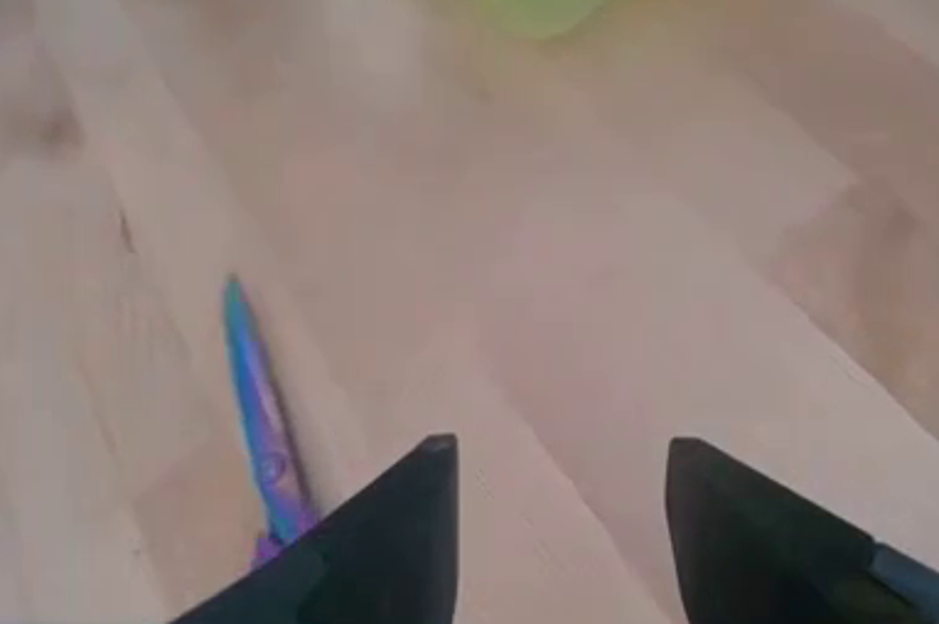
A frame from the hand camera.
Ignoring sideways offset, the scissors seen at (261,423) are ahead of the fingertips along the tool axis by 17 centimeters.
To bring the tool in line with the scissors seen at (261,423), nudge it left.
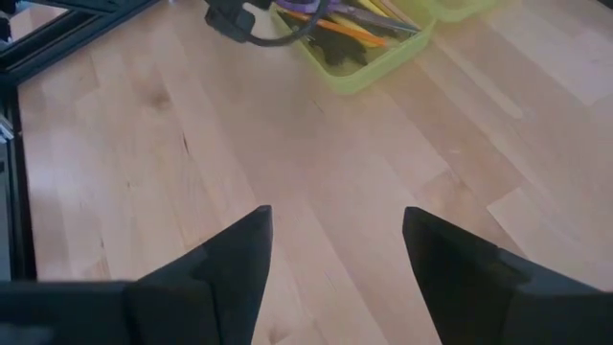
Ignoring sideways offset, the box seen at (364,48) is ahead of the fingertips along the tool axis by 31 centimeters.
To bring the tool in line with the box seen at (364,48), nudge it right.
